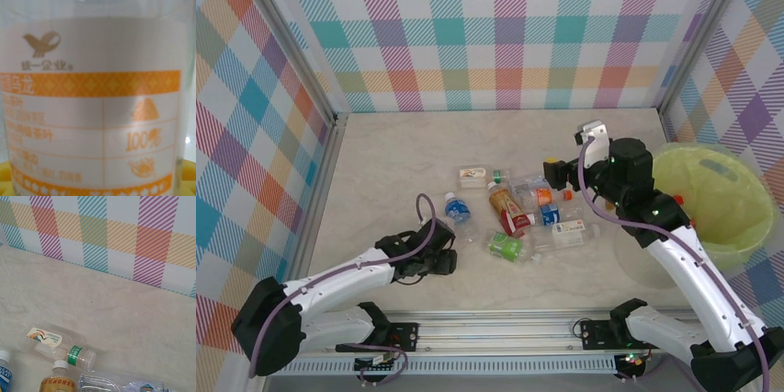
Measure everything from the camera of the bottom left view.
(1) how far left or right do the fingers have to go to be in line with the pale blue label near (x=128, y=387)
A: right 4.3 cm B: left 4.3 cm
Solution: A
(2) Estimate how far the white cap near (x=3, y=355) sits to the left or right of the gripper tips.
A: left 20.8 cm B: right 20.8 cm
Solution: A
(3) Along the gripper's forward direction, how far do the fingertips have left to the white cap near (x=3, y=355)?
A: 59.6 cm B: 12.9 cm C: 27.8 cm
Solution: C
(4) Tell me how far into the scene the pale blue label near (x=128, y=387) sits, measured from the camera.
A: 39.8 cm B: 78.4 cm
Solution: A
